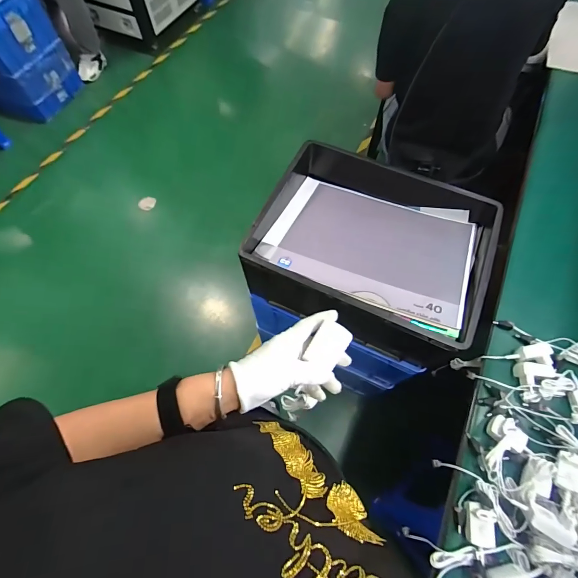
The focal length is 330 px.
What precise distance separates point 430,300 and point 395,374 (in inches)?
17.08

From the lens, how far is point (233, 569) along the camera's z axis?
0.260 meters

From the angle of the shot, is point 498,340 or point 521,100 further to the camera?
point 521,100

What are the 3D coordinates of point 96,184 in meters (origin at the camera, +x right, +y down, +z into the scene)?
(-1.126, -0.614, 1.924)

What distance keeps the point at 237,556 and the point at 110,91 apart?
271.2 centimetres

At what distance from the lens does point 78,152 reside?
1.943 meters

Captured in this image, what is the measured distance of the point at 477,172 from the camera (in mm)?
1134

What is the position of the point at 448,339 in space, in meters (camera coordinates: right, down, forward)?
(0.320, 0.101, 0.662)

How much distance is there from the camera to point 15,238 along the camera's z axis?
174.2cm

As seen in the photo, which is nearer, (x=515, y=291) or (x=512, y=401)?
(x=512, y=401)

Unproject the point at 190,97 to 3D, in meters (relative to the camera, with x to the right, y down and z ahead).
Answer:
(-0.718, -1.392, 2.391)

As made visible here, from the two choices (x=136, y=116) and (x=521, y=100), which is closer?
(x=521, y=100)

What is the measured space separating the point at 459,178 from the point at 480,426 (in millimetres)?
840

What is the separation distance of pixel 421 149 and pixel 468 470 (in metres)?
0.961

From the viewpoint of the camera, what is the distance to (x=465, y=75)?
992 mm

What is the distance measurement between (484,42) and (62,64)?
90.66 inches

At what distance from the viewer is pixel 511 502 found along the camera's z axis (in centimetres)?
55.6

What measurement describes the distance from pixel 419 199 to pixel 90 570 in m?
0.957

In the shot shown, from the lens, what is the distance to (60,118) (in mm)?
2016

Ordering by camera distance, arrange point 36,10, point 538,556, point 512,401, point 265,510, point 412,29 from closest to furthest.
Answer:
1. point 265,510
2. point 538,556
3. point 512,401
4. point 412,29
5. point 36,10

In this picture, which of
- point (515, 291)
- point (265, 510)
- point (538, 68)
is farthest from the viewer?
point (538, 68)

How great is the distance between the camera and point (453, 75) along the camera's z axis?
3.274 feet

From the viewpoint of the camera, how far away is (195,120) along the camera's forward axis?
2.438 m
